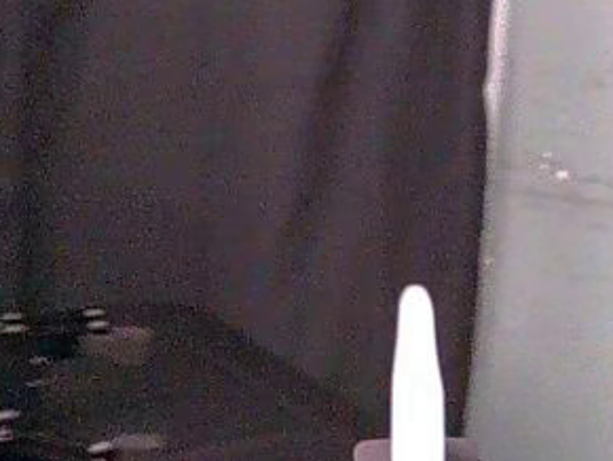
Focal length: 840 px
**Question:** What's the camera's distance to point x=584, y=11?
**Answer:** Around 80.4 centimeters

**Question:** Can you tell if point x=337, y=104 is more than 200 centimeters away from the camera?
**Answer:** No

**Question:** How far off is point x=521, y=182 from whoever took this picture?
**Answer:** Around 88.9 centimeters

**Question:** Could you estimate how far point x=305, y=157 is from the camera?
**Answer:** Around 89.2 centimeters

**Question:** Report the depth value at point x=174, y=22.
**Answer:** Around 81.8 centimeters

**Question:** Need the closer of point x=273, y=301 and point x=337, y=407 to the camera.
**Answer:** Point x=337, y=407

